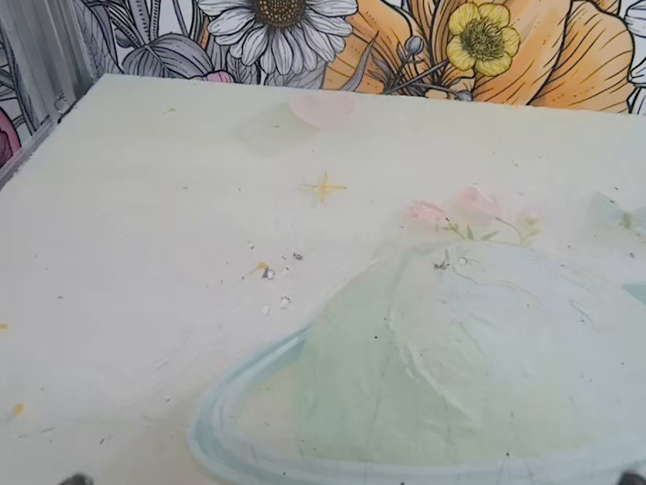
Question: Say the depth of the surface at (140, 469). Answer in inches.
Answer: Looks like 8.8 in.

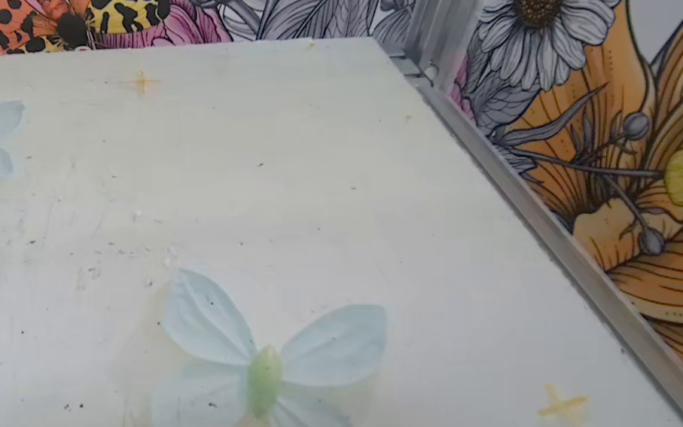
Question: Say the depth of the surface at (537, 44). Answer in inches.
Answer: Looks like 16.2 in.

